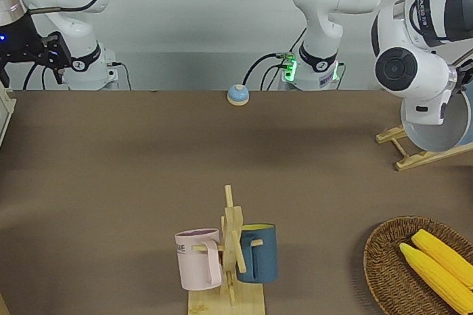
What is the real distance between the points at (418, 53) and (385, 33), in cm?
6.8
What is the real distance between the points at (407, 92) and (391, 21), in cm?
12.9
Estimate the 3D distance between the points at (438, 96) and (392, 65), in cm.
15.0
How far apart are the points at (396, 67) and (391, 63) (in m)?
0.011
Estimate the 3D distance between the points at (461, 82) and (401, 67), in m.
0.308
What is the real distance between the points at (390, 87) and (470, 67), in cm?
27.0
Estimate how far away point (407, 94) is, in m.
0.727
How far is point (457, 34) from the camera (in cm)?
67.8
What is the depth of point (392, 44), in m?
0.704
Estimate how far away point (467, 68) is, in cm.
85.3
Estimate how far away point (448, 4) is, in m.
0.663
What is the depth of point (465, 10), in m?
0.651
